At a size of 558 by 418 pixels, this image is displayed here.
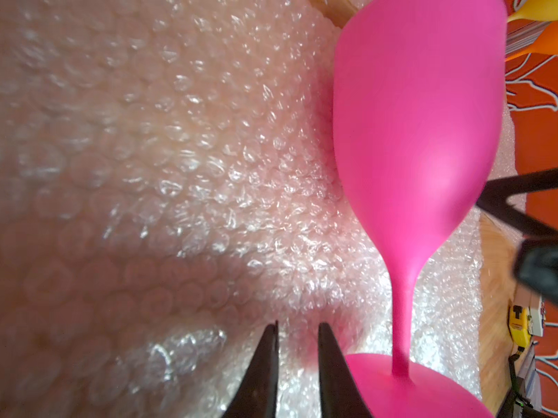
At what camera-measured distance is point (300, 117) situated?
5.12 inches

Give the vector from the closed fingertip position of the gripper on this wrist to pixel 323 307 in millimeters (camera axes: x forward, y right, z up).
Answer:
(36, 17, -4)

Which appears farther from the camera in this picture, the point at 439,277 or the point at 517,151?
the point at 517,151

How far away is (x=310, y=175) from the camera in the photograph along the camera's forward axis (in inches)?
5.19

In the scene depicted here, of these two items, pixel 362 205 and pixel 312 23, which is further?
pixel 312 23

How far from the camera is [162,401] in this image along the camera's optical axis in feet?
0.28

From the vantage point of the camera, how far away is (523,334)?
37.0 centimetres

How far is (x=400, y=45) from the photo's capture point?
8.2cm

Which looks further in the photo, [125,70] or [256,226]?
[256,226]

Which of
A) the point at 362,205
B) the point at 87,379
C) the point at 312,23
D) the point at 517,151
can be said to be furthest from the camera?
the point at 517,151

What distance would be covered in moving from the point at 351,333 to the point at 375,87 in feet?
0.43

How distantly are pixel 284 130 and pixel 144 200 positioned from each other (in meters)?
0.07

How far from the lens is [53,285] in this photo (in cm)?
7.3

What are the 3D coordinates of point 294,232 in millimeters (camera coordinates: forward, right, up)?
(123, 9, -11)

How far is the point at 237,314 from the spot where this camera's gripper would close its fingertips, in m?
0.03

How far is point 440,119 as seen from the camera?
0.08 metres

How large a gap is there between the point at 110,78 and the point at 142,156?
1.00 inches

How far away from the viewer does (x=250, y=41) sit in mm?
114

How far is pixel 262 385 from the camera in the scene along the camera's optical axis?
0.07 metres

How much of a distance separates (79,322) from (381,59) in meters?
0.13

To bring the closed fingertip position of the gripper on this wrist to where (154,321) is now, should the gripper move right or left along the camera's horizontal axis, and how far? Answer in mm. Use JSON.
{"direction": "left", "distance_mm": 51}

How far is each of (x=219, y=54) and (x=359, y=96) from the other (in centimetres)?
6.4

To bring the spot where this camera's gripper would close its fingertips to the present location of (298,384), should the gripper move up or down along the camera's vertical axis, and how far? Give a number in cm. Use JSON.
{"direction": "down", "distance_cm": 3.5}

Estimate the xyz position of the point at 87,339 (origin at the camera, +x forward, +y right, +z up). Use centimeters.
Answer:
(7.6, -5.7, -3.7)

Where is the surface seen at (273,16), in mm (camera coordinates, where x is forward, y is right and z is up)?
(123, -3, 96)

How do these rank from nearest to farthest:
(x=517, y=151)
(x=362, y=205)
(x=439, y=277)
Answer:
(x=362, y=205)
(x=439, y=277)
(x=517, y=151)

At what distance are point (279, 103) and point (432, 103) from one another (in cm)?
7.1
